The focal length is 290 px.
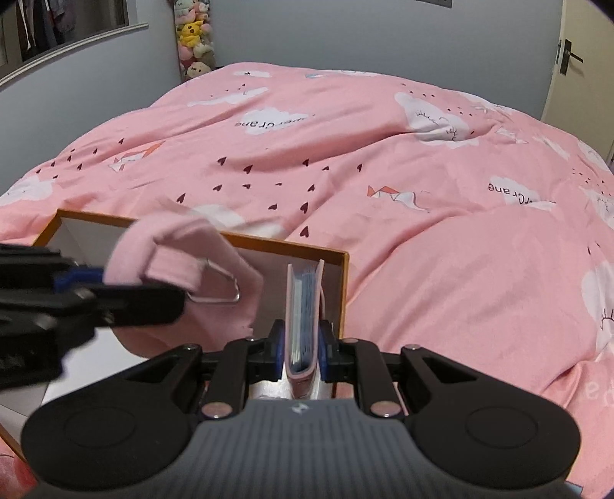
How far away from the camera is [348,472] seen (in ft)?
0.12

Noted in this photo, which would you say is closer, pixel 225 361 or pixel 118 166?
pixel 225 361

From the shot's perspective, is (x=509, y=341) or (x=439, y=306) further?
(x=439, y=306)

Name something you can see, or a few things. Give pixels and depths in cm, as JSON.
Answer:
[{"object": "thin pink card holder", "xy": [302, 307], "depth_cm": 14.2}]

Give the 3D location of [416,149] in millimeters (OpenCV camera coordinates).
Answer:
(218, -207, 495)

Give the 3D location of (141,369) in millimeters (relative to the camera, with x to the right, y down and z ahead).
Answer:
(-48, 33, 70)

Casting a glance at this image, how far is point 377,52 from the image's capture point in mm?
1414

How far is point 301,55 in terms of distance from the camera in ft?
5.11

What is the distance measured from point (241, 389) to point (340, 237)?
25.8 centimetres

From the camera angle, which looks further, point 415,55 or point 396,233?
point 415,55

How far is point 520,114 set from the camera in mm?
774

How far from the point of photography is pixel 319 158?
443 mm

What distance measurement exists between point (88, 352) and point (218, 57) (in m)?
2.18

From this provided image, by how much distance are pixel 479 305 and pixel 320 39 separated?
189.9 cm

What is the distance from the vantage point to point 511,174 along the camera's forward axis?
471mm

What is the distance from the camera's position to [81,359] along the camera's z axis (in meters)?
0.23

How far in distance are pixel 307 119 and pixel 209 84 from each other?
0.55 m

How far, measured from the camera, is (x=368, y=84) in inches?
23.00
